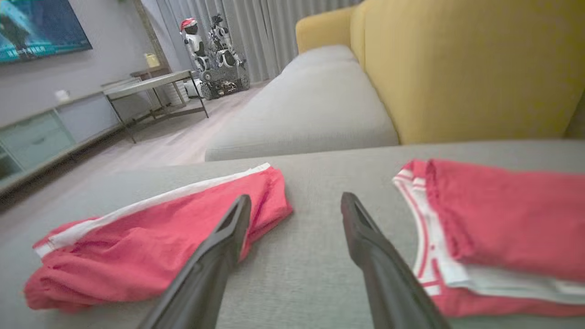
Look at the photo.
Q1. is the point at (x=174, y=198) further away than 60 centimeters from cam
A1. no

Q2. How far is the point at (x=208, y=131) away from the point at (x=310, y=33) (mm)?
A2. 1629

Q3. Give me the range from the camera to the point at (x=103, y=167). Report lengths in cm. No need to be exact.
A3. 173

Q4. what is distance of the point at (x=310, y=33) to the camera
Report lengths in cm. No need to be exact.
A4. 248

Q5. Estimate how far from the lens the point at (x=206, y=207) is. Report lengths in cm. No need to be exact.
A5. 28

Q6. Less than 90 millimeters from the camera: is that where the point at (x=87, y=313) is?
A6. no

